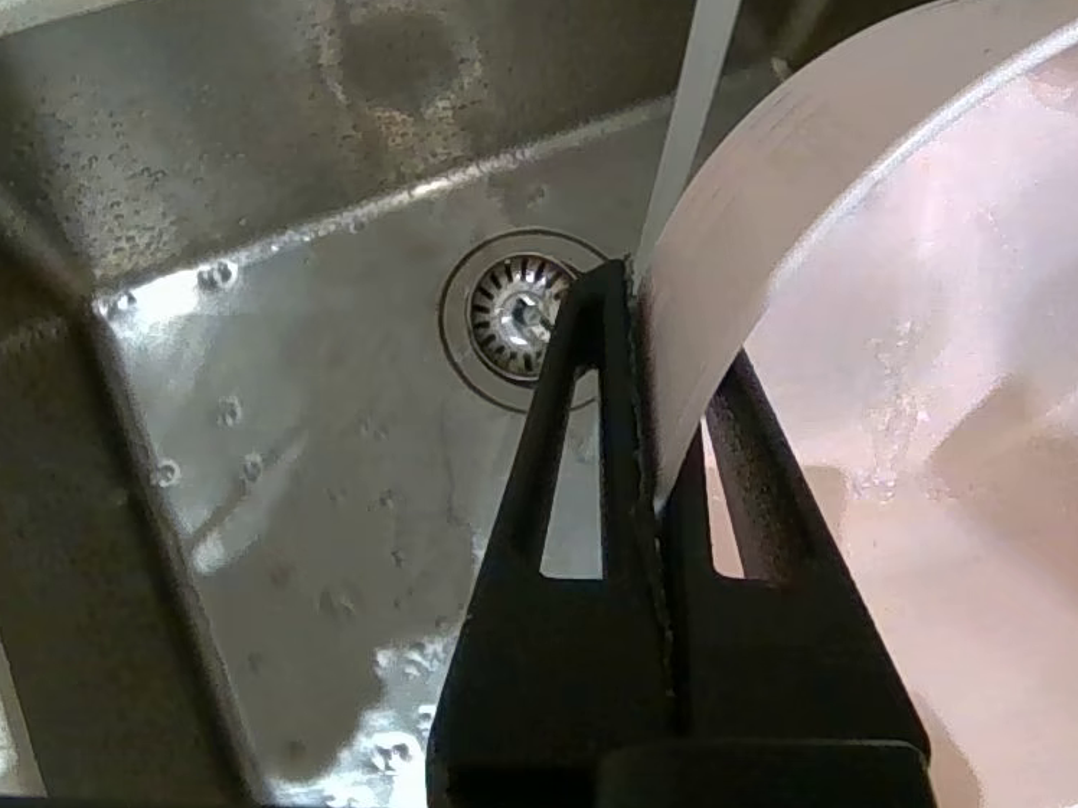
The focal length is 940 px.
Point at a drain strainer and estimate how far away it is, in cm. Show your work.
Position in the image: (510, 278)
Edge pixels: (467, 382), (544, 232)
Apparent size = √((544 − 467)² + (382 − 232)²) = 169 px
True size ≈ 10.6 cm
Depth = focal length × true size ÷ apparent size = 940 × 10.6 ÷ 169 = 59.0 cm
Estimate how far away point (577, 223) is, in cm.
58.5
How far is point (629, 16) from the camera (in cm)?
52.5
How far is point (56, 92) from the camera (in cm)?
39.0
